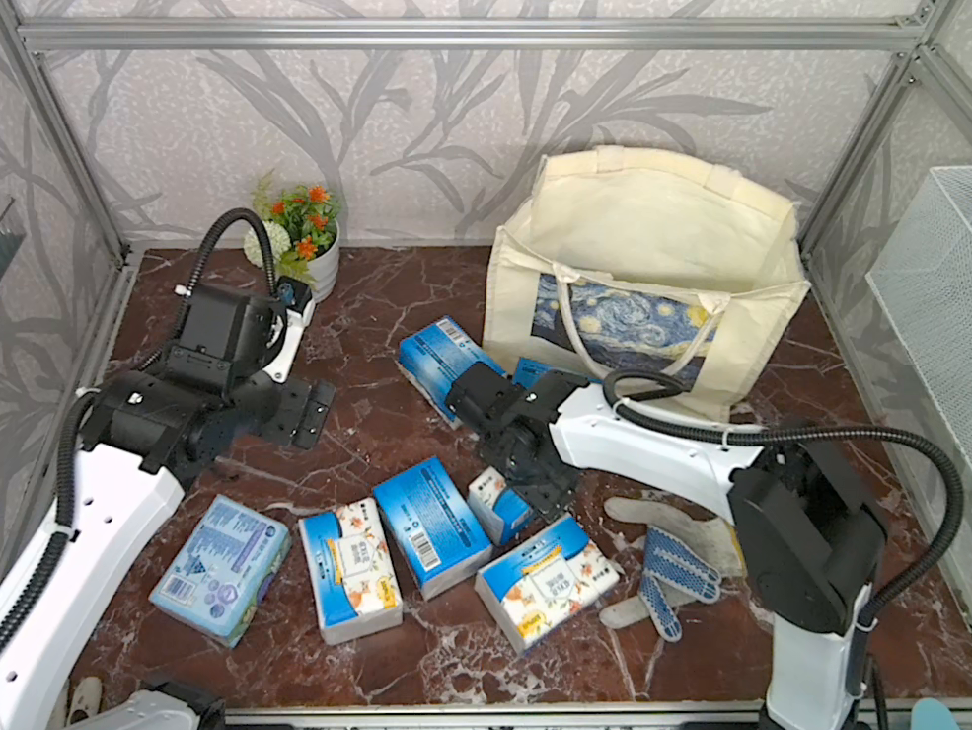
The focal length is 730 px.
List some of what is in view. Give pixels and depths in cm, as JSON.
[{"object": "orange floral tissue pack", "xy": [538, 583], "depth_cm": 80.1}]
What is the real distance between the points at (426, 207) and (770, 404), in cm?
60.6
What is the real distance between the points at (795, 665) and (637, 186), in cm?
59.5
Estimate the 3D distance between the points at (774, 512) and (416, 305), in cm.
73.3
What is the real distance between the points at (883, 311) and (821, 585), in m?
0.535
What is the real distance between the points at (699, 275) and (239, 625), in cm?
74.4
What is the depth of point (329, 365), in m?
1.085
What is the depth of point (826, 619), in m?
0.490
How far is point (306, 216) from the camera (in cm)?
104.8
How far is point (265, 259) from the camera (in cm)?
64.7
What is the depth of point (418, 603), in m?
0.857
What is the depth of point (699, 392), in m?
0.952
